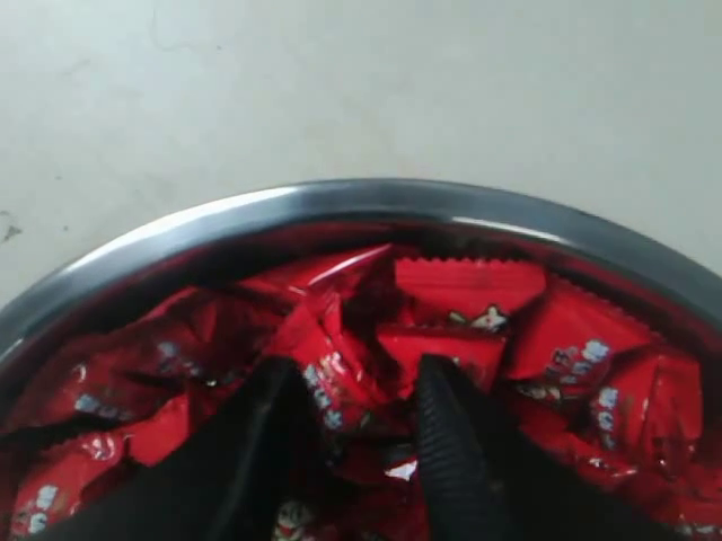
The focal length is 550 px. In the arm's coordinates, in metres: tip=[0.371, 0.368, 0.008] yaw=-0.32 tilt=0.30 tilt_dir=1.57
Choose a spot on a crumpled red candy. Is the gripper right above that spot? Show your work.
Crumpled red candy: at (340, 365)
Going straight down, the gripper lands at: (356, 393)
Offset right in the image ≈ -0.002 m
Offset up in the image ≈ 0.010 m
Image right, in the arm's axes = (cos(yaw), sin(yaw)) = (cos(-0.32), sin(-0.32)) = (0.949, -0.315)
Image up, in the arm's axes = (-sin(yaw), cos(yaw)) = (0.315, 0.949)
Move = offset right × image right + offset up × image up = -0.002 × (0.949, -0.315) + 0.010 × (0.315, 0.949) = (0.001, 0.010) m
New position = tip + move = (0.371, 0.368) + (0.001, 0.010) = (0.372, 0.378) m
Distance to move = √(0.001² + 0.010²) = 0.010 m
Lined up (within 0.02 m)? 0.010 < 0.02, so yes
